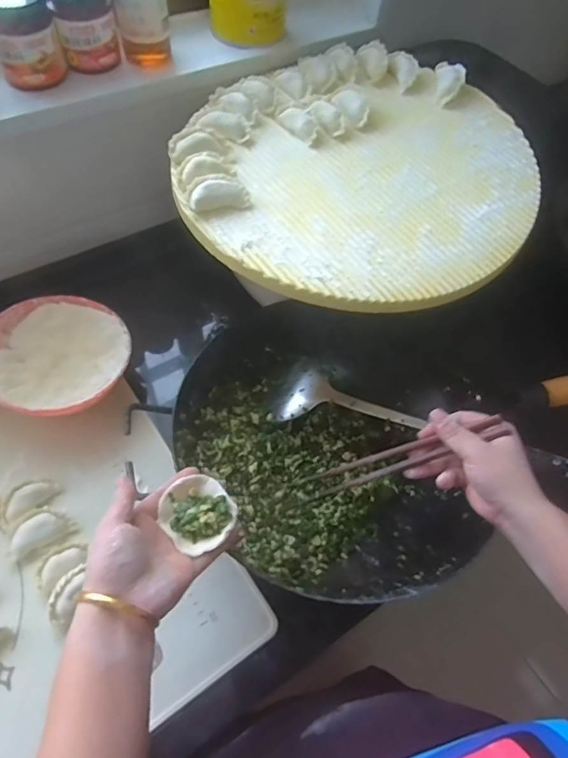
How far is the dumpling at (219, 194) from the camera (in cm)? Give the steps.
Edges: (188, 200), (249, 195)
Physical size ≈ 6.2 cm
Size in pixels = √((249 − 188)² + (200 − 195)²) = 61 px
Focal length ≈ 500 px
Distance from the camera = focal length × physical size ÷ size in pixels = 500 × 6.2 ÷ 61 = 50.8 cm
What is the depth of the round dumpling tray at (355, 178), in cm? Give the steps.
Edges: (170, 176), (540, 176)
Physical size ≈ 40.1 cm
Size in pixels = 540 − 170 = 370 px
Distance from the camera = focal length × physical size ÷ size in pixels = 500 × 40.1 ÷ 370 = 54.2 cm
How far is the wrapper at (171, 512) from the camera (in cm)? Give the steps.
Edges: (173, 482), (221, 544)
Physical size ≈ 6.5 cm
Size in pixels = √((221 − 173)² + (544 − 482)²) = 78 px
Distance from the camera = focal length × physical size ÷ size in pixels = 500 × 6.5 ÷ 78 = 41.7 cm
